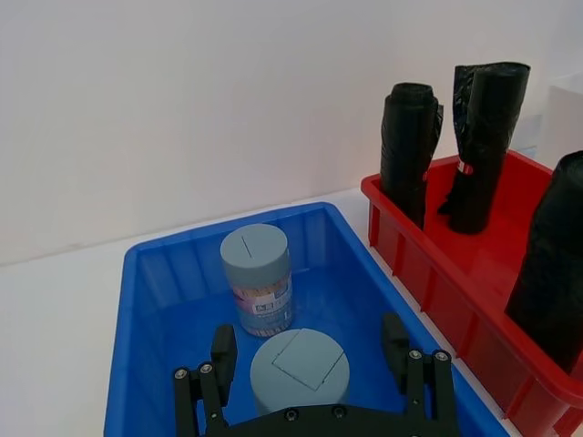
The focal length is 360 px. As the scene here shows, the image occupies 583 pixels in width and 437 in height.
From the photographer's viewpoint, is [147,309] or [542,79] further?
[542,79]

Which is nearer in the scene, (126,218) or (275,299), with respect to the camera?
(275,299)

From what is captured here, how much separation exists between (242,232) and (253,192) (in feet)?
0.539

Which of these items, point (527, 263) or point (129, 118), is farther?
point (129, 118)

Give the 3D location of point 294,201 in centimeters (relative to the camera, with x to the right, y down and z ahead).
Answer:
(0.2, -1.4, 44.7)

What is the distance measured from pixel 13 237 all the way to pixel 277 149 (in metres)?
0.287

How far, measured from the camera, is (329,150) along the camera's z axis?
1.401 feet

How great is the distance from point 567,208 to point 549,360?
3.32 inches

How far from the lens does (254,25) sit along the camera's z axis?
0.333 meters

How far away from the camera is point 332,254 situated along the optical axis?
319 millimetres

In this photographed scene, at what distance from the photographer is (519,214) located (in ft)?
1.232

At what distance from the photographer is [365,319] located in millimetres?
273

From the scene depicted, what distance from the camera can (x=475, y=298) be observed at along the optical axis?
22.6 cm

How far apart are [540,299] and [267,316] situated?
17.3 centimetres

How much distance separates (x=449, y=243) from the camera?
0.366 meters

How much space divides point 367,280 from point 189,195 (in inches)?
9.12

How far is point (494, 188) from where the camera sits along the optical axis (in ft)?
1.138

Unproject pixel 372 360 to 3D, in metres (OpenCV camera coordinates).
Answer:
(0.059, 0.110, 0.266)

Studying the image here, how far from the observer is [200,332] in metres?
0.295

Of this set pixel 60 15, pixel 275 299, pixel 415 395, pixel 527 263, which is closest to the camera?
pixel 415 395

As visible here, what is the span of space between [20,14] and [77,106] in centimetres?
7.6

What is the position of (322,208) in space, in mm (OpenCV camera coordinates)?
(26, -5, 314)

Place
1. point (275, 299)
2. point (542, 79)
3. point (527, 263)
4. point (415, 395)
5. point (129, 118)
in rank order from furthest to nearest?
point (542, 79) → point (129, 118) → point (275, 299) → point (527, 263) → point (415, 395)
